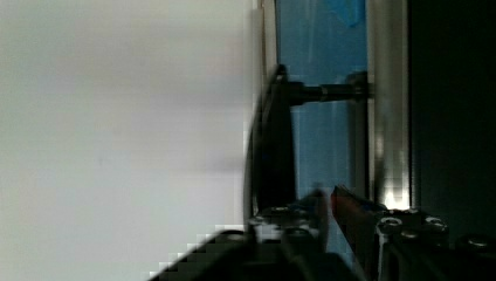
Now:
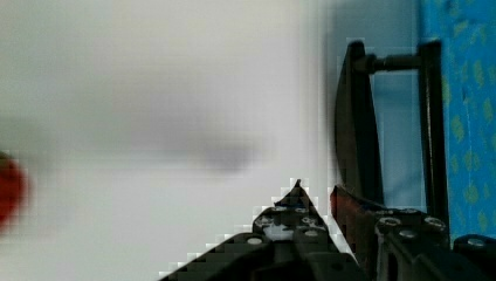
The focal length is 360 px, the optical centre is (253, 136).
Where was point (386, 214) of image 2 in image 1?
on the gripper
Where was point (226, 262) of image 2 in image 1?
on the gripper
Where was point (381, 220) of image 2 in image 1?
on the gripper
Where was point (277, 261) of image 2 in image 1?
on the gripper
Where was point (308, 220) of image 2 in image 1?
on the gripper
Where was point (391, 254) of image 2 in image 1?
on the gripper
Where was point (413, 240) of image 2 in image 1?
on the gripper
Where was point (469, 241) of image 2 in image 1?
on the gripper
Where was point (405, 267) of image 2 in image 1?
on the gripper
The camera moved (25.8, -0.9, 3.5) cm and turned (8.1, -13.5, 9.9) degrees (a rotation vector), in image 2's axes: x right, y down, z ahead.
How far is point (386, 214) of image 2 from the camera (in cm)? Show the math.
In image 1: it moves with the camera, so can't triangulate
Depth ~ 12.8 cm
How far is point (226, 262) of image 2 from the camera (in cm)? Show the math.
In image 1: it moves with the camera, so can't triangulate
Depth ~ 9.4 cm
